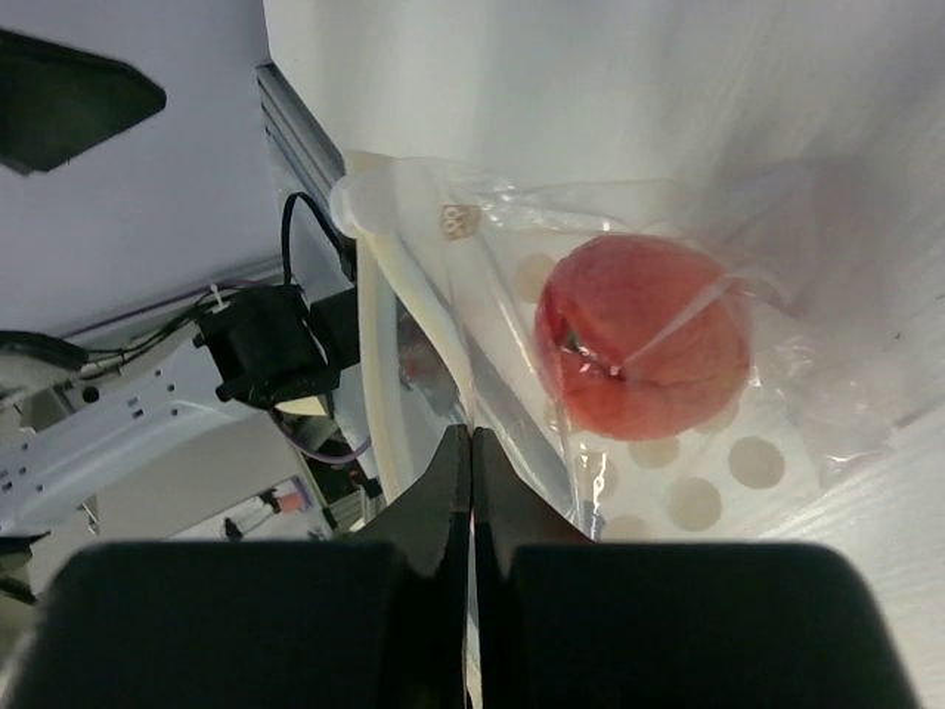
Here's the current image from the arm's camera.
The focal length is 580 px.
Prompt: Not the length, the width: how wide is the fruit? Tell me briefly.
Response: Just about 0.061 m.

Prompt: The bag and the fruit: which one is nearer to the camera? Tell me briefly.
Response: The fruit is closer.

